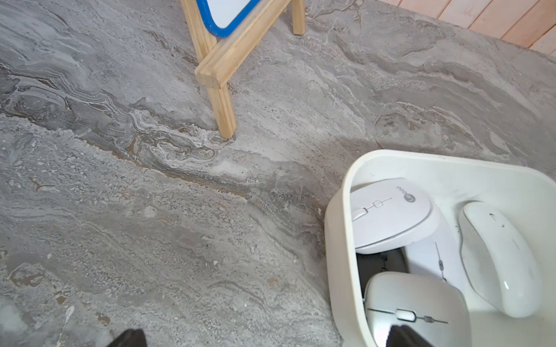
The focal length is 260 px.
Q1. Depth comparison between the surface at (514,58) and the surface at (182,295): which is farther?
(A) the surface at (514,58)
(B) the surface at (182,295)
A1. A

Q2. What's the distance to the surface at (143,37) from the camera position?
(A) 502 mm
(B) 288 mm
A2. B

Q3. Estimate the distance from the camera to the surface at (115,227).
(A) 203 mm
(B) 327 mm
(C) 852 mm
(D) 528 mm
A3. A

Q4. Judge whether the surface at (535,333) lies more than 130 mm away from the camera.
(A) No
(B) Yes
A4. B

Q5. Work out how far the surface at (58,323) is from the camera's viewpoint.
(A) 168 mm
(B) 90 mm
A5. A

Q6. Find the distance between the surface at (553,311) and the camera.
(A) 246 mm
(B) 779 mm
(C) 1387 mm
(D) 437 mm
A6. A

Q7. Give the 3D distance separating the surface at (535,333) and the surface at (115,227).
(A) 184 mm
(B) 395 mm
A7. B

